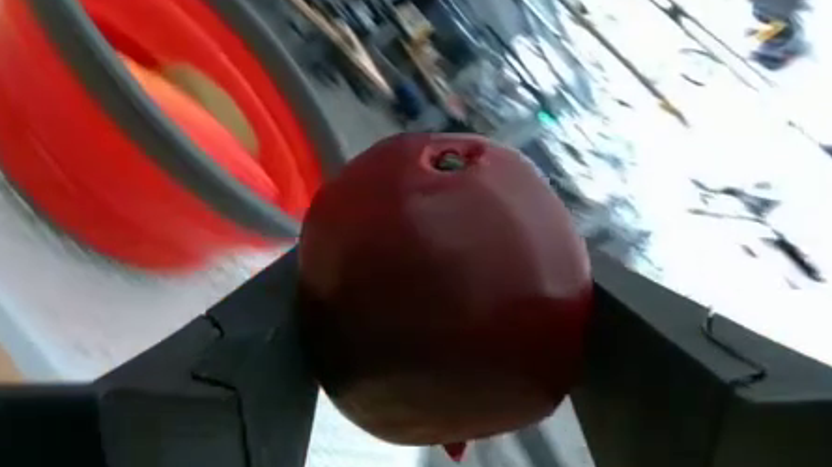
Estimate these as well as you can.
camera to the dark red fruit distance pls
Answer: I'd estimate 0.076m.
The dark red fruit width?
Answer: My estimate is 0.040m.
